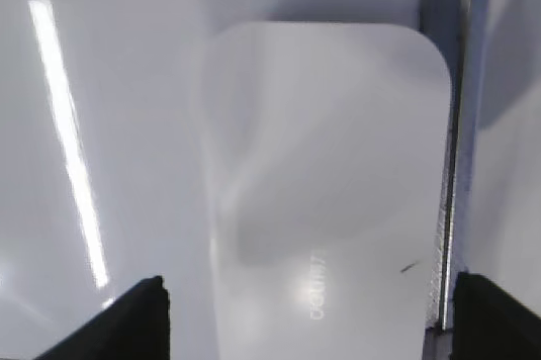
In the direction the gripper is pointing, how far off is the eraser @ <326, 182>?
Answer: 16 millimetres
As viewed from the wrist camera, by how much is the eraser @ <326, 182> above or below the gripper's line?
[1] down 27 millimetres
[2] up 27 millimetres
Answer: 2
what sideways move puts the gripper in line with the eraser @ <326, 182>?
Answer: right 5 millimetres
